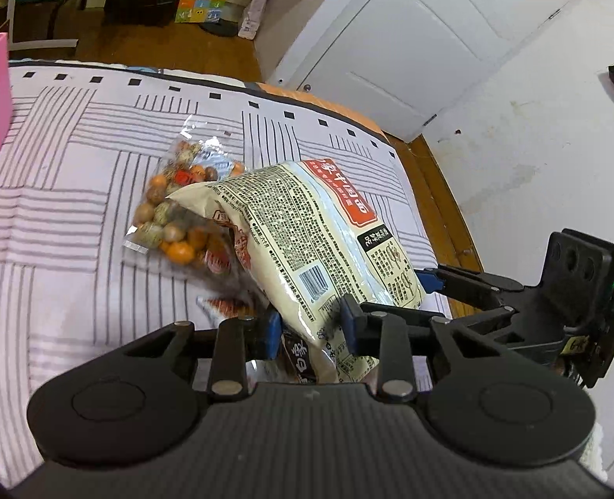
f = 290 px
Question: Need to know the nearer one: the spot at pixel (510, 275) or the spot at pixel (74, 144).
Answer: The spot at pixel (74, 144).

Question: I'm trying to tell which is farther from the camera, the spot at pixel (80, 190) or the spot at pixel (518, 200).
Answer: The spot at pixel (518, 200).

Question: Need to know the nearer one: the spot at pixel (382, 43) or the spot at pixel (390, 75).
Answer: The spot at pixel (382, 43).

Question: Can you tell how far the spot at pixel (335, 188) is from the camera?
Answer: ~7.1 inches.

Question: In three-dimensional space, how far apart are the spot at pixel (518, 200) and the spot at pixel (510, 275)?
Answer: ~14.5 inches.

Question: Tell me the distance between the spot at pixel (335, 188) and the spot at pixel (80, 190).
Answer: ~8.6 inches.

